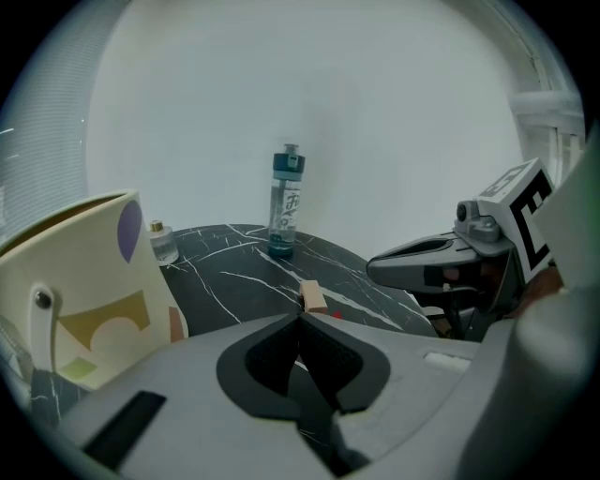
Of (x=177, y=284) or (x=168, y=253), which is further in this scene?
(x=168, y=253)

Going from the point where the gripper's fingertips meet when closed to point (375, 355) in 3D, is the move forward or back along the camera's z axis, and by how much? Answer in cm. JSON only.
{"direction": "back", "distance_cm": 6.4}

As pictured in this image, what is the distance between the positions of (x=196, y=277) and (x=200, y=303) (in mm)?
75

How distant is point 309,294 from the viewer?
0.22 m

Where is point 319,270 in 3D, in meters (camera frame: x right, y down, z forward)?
(0.046, 0.070, 0.331)

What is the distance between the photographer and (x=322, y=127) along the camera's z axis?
465 mm

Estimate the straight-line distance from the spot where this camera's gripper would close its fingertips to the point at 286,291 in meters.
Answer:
0.16

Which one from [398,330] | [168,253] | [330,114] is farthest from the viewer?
[330,114]

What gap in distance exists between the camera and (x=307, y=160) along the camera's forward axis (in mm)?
513

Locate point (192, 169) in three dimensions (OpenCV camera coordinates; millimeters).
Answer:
(-481, -323, 506)

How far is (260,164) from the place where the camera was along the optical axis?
0.52m

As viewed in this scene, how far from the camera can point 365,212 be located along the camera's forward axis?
0.57m

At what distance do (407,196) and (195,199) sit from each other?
3.190 ft

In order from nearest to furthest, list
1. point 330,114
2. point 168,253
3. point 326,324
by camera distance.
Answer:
point 326,324 < point 168,253 < point 330,114

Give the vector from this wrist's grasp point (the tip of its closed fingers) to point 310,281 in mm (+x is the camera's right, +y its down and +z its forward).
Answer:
(11, 20, 137)

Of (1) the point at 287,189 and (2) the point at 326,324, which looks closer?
(2) the point at 326,324

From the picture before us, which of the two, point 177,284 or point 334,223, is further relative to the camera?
point 334,223

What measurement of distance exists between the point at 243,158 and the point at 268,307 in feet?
1.85

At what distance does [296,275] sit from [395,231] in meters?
0.55

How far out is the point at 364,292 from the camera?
27.4 cm

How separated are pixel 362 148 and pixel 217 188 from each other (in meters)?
0.63

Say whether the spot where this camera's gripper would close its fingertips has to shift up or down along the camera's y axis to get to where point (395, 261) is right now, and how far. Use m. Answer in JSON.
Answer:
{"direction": "up", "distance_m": 0.035}

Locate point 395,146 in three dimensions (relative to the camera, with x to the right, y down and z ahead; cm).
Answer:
(40.1, -39.9, 46.5)

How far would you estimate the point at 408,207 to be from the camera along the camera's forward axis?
54.8 cm

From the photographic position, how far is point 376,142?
46.6 centimetres

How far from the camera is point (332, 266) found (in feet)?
1.15

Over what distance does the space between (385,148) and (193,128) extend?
0.82m
